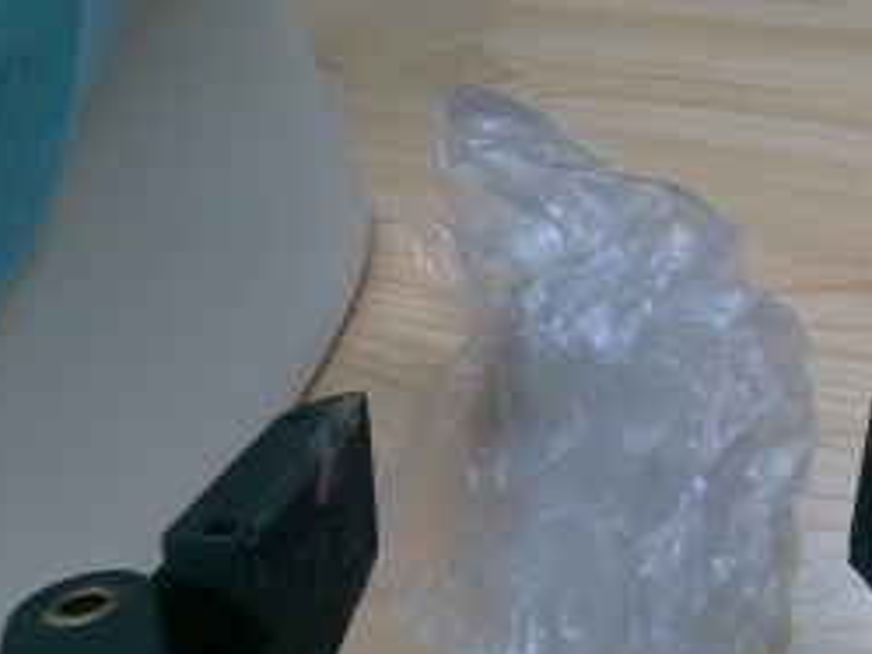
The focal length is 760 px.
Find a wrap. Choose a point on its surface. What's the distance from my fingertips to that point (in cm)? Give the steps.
Where the fingertips would meet: at (612, 463), depth ≈ 11.2 cm
Wrap: at (618, 526), depth ≈ 13.9 cm
Forward = object depth - fingertip depth = 13.9 - 11.2 = 2.7 cm
Right of the fingertips ≈ 0.3 cm
Down from the fingertips ≈ 1.3 cm
Distance = √(forward² + right² + down²) = √(2.7² + 0.3² + 1.3²) = 3.0 cm
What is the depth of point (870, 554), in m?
0.101
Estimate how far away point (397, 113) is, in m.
0.249
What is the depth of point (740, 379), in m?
0.162
